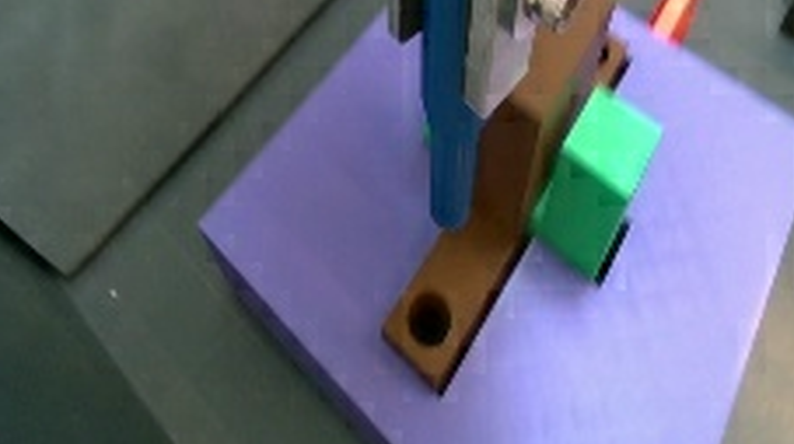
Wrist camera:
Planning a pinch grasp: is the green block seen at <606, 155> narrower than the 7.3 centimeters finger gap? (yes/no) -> Yes.
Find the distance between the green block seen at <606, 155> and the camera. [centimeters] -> Approx. 21.6 centimeters.
